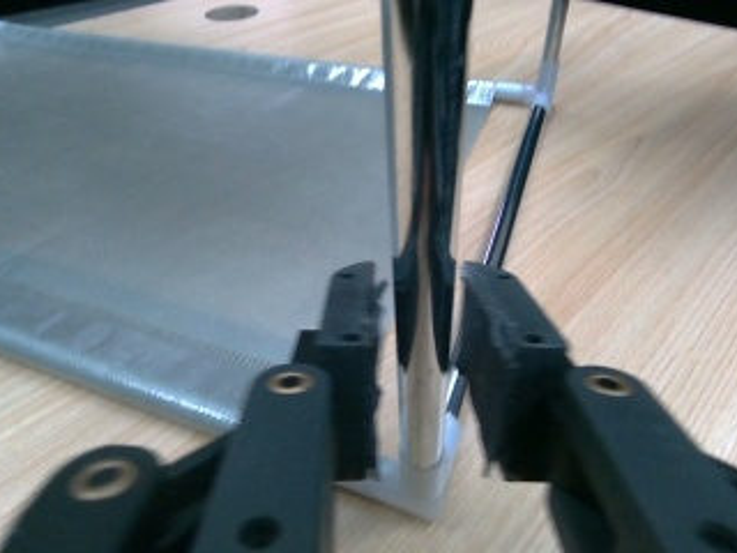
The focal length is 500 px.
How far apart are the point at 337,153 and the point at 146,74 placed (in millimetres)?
188

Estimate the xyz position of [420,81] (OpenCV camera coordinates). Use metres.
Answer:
(0.007, -0.027, 0.068)

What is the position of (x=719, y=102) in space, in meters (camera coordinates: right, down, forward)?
(0.224, -0.111, 0.315)

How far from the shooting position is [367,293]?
9.1 cm

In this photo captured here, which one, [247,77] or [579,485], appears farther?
[247,77]

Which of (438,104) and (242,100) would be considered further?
(242,100)

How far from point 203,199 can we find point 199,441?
136 millimetres

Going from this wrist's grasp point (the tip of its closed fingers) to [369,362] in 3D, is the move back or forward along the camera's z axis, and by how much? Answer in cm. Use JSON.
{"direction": "back", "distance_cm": 3.6}

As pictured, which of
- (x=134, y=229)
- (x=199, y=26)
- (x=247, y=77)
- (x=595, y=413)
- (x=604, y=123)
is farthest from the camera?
(x=199, y=26)

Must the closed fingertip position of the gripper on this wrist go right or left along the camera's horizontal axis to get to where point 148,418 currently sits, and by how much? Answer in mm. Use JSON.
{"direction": "left", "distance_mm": 80}

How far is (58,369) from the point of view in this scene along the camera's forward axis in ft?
0.566

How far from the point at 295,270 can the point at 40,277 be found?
0.350 feet

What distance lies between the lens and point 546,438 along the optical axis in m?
0.076

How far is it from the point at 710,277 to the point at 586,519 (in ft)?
0.584

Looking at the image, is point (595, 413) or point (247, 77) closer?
point (595, 413)

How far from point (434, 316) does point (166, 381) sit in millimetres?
116

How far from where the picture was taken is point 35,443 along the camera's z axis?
0.503 feet

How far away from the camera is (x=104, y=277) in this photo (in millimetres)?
207

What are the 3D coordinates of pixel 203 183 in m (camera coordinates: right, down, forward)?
(-0.085, -0.048, 0.258)

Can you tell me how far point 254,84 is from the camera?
1.141 ft

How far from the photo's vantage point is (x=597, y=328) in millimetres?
182

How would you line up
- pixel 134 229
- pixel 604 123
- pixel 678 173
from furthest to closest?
pixel 604 123
pixel 678 173
pixel 134 229

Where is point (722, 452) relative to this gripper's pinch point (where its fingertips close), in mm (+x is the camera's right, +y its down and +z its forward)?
(93, 44, 30)

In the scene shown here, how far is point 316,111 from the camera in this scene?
1.033 feet

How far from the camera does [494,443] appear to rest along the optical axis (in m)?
0.081

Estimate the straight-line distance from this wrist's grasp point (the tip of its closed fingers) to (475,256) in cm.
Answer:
10.5

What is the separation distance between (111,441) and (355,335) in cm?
11.5
